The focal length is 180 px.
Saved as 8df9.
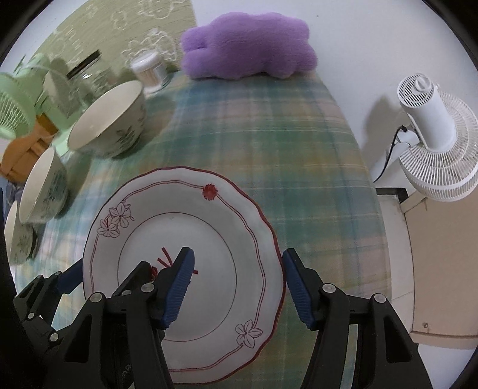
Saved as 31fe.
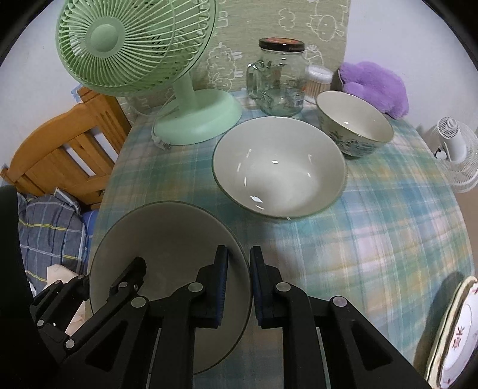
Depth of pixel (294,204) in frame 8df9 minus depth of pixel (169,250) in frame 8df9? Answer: About 28 mm
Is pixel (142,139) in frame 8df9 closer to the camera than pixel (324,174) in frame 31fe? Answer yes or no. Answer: No
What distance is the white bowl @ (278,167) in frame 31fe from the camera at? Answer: About 207 mm
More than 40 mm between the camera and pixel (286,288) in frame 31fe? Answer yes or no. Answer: Yes
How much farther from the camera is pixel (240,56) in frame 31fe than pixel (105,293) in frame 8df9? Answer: 182 mm
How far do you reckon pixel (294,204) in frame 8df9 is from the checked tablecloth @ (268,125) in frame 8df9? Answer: About 103 mm
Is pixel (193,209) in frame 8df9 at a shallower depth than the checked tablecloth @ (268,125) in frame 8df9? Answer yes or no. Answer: Yes
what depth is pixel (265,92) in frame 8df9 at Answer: About 232 mm
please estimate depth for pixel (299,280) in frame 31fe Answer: About 169 mm
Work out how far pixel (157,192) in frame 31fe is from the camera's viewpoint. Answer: About 239 mm
